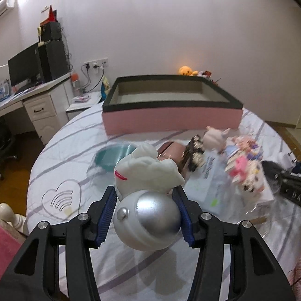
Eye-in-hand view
Question: I'd like to know the distance between the pink box @ <170, 105> and the surface at <30, 142>. Roughly is fine.
Answer: 200 centimeters

Question: I want to know how far the surface at <221, 122> is from the camera. Roughly is fine.
Answer: 25 centimeters

Question: From this vantage point, how far off is the pink box @ <170, 105>? Roughly is fine.
Answer: 23 centimeters

Question: What's the camera's distance to the surface at <35, 148>? Roughly is fine.
Answer: 131 centimeters

Question: Camera-to-surface at <203, 51> range? Roughly is fine.
Answer: 110 centimeters

Question: Calculate the distance from the surface at <221, 122> to the surface at <35, 148>. Roughly is fine.
Answer: 185 centimeters

